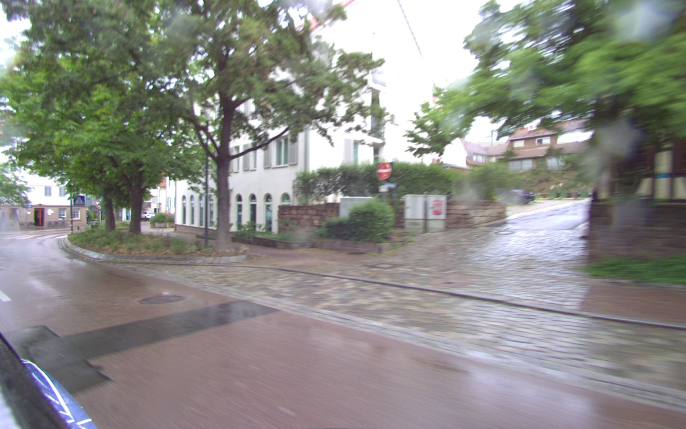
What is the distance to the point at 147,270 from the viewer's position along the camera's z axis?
32.4 ft

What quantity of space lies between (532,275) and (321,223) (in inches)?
375

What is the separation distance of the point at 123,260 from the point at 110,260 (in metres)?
0.58

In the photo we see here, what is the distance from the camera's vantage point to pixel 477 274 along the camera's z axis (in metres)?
7.95

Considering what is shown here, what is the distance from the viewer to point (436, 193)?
15441 millimetres

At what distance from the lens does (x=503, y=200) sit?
18.1 meters

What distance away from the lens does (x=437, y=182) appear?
15.7m

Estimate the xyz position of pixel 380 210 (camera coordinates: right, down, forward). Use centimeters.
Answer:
(151, -10, 1258)

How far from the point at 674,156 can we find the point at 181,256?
600 inches

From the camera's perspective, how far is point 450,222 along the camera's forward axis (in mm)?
15345

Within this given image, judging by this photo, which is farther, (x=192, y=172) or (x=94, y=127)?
(x=192, y=172)

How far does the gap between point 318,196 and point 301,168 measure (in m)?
2.24

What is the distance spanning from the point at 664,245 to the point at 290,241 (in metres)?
11.0

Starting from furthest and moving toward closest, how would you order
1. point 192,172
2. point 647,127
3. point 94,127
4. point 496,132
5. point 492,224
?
point 192,172
point 492,224
point 94,127
point 496,132
point 647,127

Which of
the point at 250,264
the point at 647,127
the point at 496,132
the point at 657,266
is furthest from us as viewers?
the point at 496,132

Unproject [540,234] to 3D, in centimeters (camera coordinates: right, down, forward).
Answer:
(698, 71, 1228)

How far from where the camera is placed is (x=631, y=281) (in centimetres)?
694

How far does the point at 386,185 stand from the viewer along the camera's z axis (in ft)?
50.3

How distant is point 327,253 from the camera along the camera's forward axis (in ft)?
40.5

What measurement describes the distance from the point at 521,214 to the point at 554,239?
801cm

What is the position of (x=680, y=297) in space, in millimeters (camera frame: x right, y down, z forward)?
(5446, 1306, 5667)

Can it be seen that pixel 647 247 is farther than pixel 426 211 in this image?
No

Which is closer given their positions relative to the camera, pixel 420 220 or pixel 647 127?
pixel 647 127
